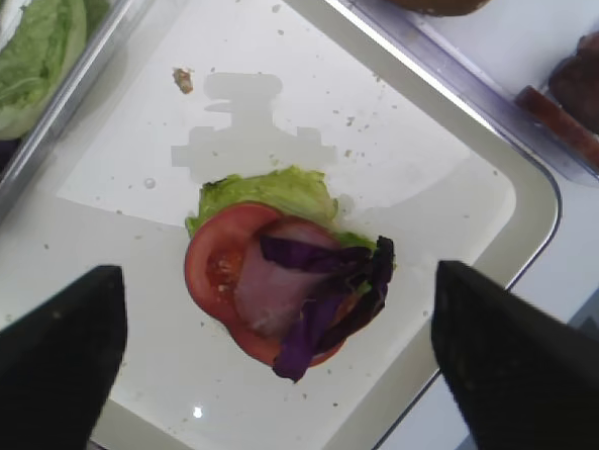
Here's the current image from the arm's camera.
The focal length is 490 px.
Prompt: Does the direction the gripper faces take it within 50 mm of the pink meat slice at [272, 292]?
Response: no

Prompt: the move, not forward, that aims the claw at the purple cabbage at [312, 336]? No need to be exact.
Response: 16 mm right / 78 mm down

Prompt: What lateral offset separates the tray at [420, 176] from the gripper's fingertips? No need to be exact.
Response: 78 mm right

